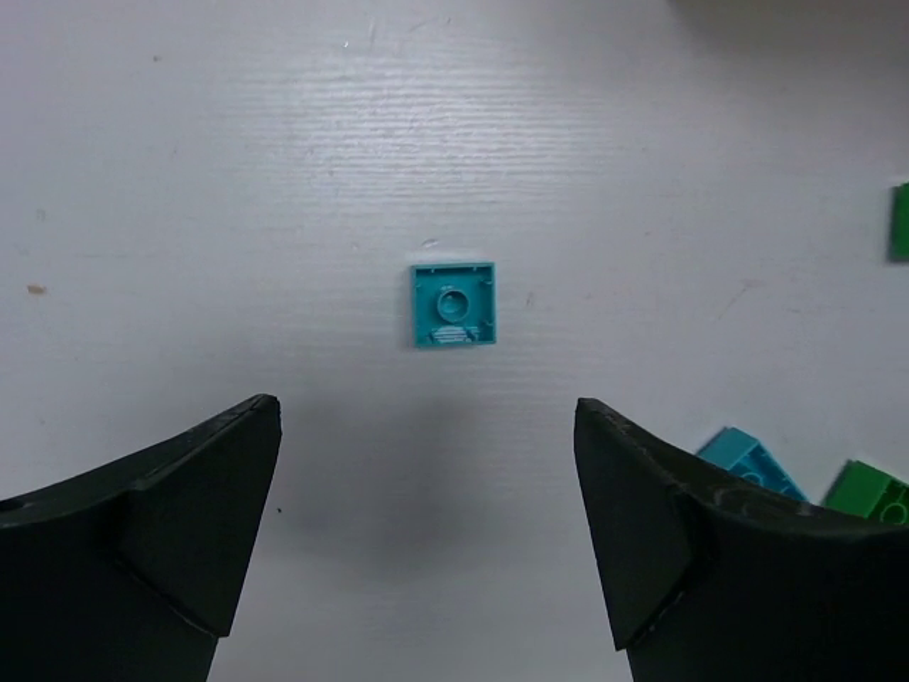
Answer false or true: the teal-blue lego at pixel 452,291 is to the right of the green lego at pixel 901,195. false
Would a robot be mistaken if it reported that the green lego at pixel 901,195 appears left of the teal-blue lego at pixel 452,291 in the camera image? yes
